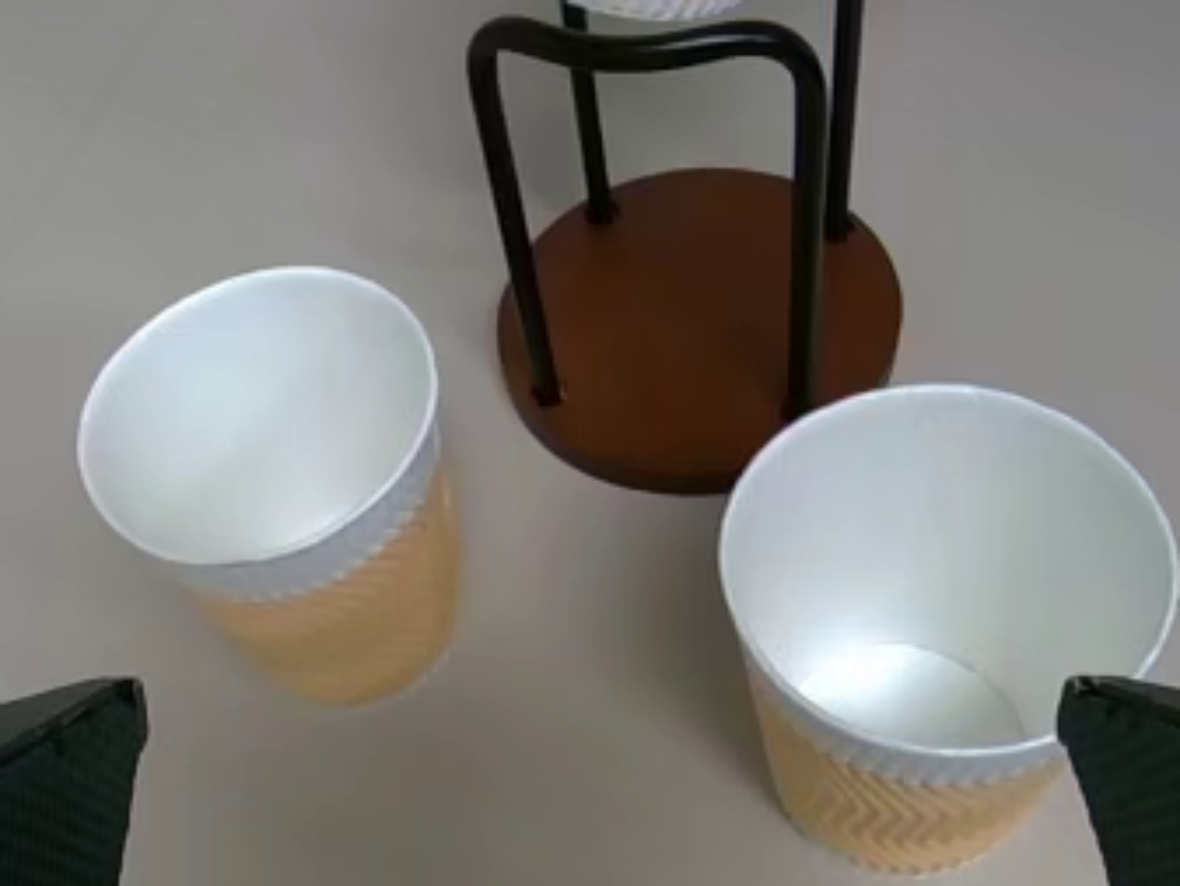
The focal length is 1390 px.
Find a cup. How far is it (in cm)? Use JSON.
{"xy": [257, 443], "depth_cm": 30.3}
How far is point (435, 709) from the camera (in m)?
0.335
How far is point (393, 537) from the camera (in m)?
0.271
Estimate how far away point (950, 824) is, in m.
0.250
